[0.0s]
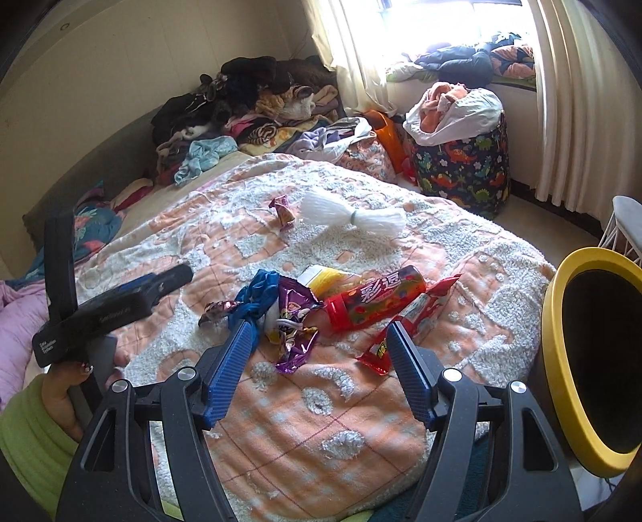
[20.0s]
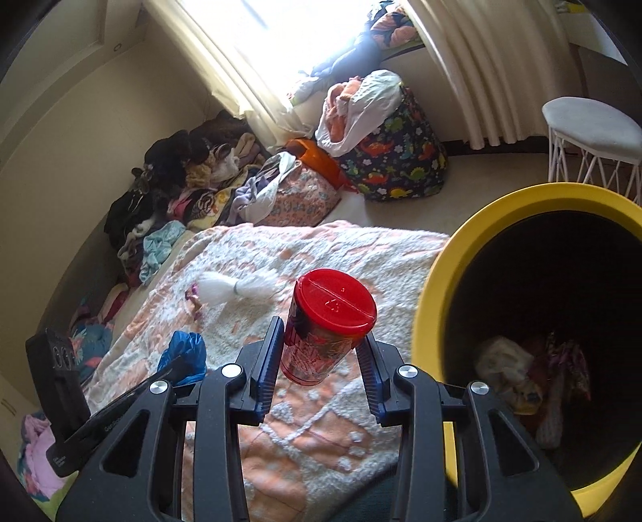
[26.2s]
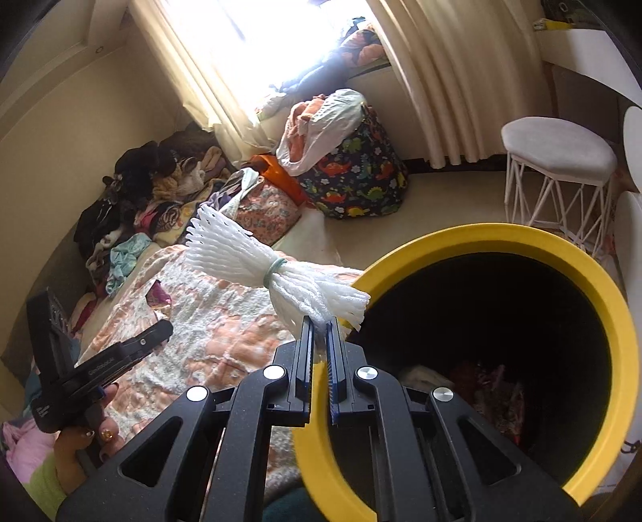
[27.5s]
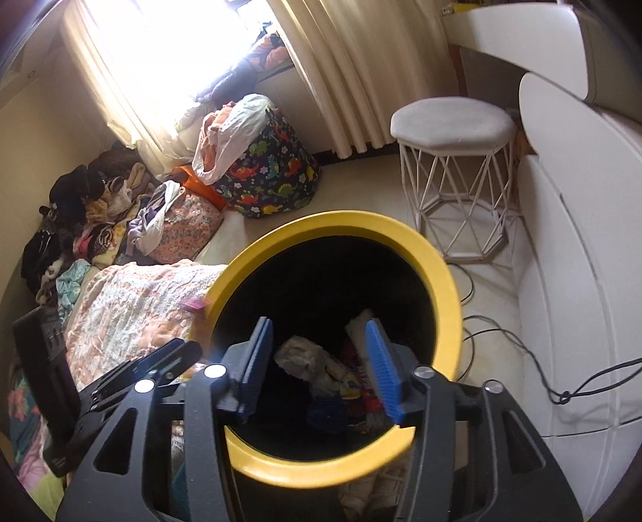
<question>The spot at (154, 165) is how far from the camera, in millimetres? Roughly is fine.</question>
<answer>1422 millimetres</answer>
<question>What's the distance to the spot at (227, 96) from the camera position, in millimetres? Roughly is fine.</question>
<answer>1071 millimetres</answer>
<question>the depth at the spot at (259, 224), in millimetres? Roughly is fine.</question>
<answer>1317 millimetres</answer>
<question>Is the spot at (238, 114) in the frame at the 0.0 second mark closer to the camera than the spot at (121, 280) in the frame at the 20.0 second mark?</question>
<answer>yep</answer>
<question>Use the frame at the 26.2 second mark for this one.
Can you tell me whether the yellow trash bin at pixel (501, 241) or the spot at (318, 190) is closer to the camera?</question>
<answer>the yellow trash bin at pixel (501, 241)</answer>
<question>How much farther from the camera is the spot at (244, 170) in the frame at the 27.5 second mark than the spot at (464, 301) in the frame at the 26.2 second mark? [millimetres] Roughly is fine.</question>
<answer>794 millimetres</answer>
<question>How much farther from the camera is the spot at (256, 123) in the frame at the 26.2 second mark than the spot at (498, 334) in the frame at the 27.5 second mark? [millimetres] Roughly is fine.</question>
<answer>926 millimetres</answer>
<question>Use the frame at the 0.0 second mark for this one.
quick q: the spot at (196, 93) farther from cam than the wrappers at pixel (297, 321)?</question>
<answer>yep</answer>
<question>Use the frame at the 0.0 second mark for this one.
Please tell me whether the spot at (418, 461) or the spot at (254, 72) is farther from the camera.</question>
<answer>the spot at (254, 72)</answer>
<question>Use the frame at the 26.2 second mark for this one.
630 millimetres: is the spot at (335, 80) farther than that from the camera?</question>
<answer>yep</answer>
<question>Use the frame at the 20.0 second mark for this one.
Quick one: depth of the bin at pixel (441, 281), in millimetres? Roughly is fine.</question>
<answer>171 millimetres</answer>
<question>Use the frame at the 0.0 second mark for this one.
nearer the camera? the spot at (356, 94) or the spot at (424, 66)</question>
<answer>the spot at (424, 66)</answer>
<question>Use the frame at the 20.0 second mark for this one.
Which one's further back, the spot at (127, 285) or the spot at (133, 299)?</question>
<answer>the spot at (127, 285)</answer>
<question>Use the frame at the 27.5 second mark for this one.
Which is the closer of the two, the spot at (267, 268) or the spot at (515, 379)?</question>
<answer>the spot at (267, 268)</answer>
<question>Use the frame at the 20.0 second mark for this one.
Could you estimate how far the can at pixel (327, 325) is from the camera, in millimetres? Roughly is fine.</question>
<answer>84 millimetres</answer>
